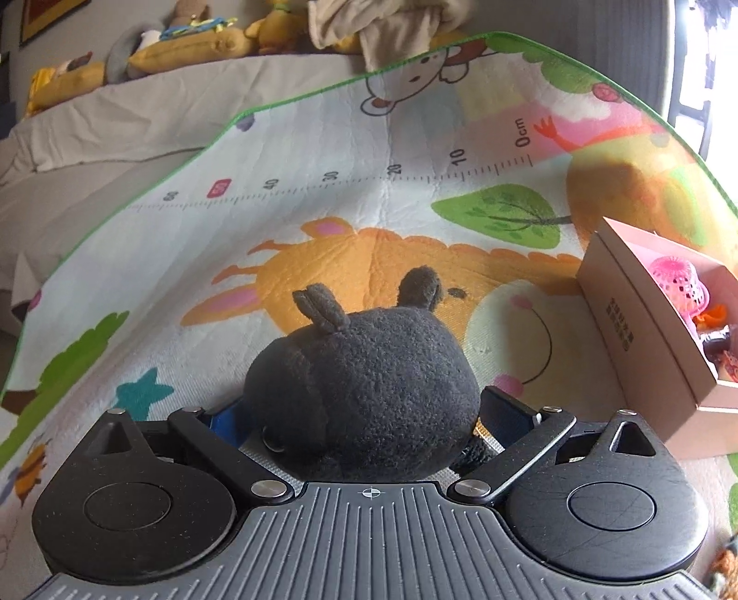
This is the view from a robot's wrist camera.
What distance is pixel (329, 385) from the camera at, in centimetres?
10.3 centimetres
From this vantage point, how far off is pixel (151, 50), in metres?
0.717 metres
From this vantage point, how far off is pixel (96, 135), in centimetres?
84.2 centimetres
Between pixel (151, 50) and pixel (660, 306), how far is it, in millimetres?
1334 millimetres
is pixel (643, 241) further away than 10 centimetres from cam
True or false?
True
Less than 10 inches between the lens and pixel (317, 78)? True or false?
False
